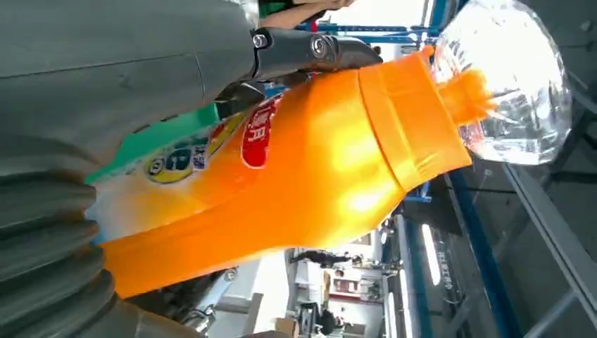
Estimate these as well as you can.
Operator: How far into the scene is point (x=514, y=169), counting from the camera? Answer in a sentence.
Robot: Looking through the camera, point (x=514, y=169) is about 228.0 centimeters away.
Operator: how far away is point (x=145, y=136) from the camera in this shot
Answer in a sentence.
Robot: The distance between the lens and point (x=145, y=136) is 54.7 centimeters.
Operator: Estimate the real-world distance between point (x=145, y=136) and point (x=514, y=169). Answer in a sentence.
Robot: The 3D distance between point (x=145, y=136) and point (x=514, y=169) comes to 257.3 centimeters.
